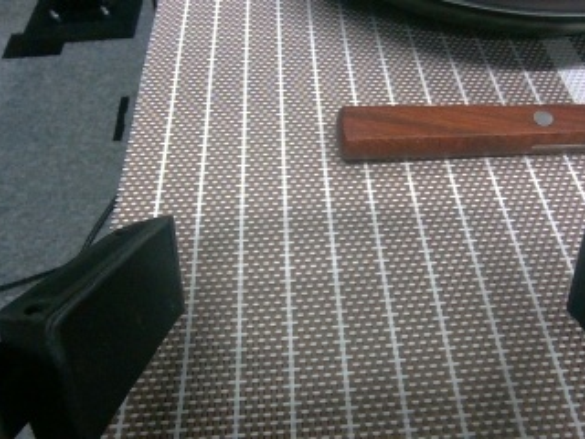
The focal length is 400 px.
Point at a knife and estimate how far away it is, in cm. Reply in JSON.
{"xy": [536, 130], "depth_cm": 11.7}
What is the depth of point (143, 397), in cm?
9.5
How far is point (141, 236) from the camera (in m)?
0.075
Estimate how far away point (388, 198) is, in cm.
12.0
